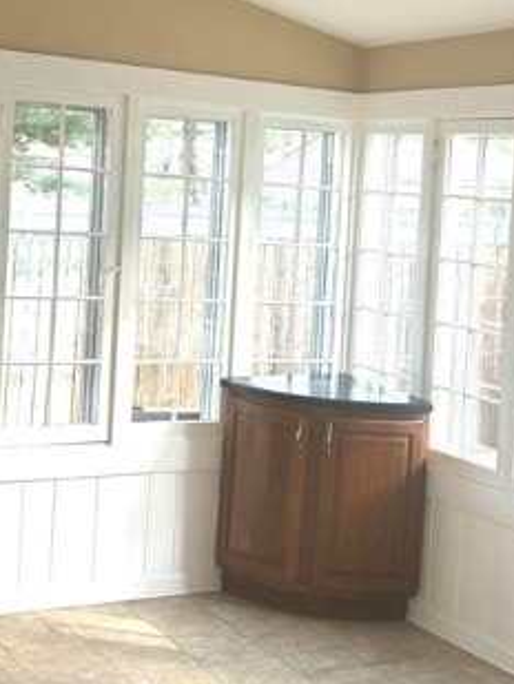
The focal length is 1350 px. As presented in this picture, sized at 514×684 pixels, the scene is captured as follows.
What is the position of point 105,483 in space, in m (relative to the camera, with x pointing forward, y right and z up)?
(5.60, -0.62, -0.58)

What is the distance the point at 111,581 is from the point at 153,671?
2.73 feet

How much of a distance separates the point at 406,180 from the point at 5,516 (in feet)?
7.13

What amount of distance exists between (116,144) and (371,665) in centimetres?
224

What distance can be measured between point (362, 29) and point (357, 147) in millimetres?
564

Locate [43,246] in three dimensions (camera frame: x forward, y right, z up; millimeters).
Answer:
(5333, -849, 379)

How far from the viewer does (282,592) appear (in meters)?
5.59

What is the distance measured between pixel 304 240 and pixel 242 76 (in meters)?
0.81

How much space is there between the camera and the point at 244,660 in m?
5.06

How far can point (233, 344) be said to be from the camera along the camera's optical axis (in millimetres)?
5837

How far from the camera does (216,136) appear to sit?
571cm

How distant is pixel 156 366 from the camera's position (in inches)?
225

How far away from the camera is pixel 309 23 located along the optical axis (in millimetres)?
5777

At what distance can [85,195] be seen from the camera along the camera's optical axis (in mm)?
5412

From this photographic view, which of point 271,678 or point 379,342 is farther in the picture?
point 379,342

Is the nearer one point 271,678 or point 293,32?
point 271,678

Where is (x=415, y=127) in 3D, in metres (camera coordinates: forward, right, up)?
(5.65, 0.67, 0.91)

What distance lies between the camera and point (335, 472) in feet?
17.8

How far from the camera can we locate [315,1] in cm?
543

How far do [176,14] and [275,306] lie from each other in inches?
53.8
